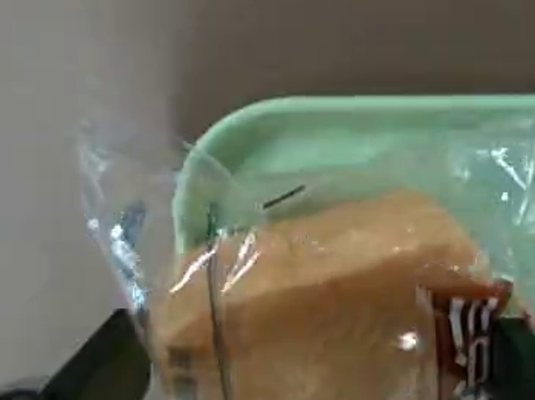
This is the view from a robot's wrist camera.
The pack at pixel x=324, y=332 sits 2.9cm from the gripper's fingertips.
